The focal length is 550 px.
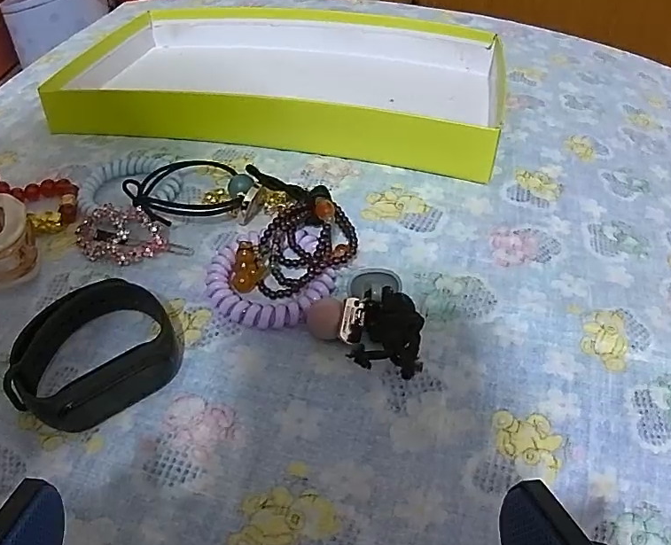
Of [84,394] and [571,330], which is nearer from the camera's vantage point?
[84,394]

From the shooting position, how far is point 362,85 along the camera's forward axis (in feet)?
1.147

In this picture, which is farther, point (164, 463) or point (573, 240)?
point (573, 240)

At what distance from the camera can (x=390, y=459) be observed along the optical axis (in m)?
0.167

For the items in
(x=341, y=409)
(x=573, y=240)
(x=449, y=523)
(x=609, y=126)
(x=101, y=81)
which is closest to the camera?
(x=449, y=523)

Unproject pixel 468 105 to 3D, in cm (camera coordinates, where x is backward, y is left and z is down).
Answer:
(-33.7, -8.7, -10.9)

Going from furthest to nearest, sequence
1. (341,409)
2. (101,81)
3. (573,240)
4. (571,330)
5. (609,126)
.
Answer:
1. (101,81)
2. (609,126)
3. (573,240)
4. (571,330)
5. (341,409)

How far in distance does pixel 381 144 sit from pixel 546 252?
0.322ft

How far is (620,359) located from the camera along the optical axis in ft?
0.648

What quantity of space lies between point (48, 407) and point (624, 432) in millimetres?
204

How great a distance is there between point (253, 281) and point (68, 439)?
0.308ft

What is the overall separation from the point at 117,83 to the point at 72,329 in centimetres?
24.6

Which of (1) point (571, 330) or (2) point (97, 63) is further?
(2) point (97, 63)

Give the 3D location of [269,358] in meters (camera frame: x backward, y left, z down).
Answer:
(-0.194, 0.024, 0.031)

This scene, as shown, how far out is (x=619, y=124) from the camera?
0.340m

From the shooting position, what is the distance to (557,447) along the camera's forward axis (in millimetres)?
170

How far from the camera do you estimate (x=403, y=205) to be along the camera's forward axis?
0.261 m

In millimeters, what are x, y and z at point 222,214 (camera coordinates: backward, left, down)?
(-253, 52, -28)

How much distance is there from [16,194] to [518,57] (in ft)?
1.252

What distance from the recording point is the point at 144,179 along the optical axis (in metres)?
0.276

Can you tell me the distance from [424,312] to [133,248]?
5.04 inches

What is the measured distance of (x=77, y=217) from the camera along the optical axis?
25.4 cm

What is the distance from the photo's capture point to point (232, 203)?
0.777ft
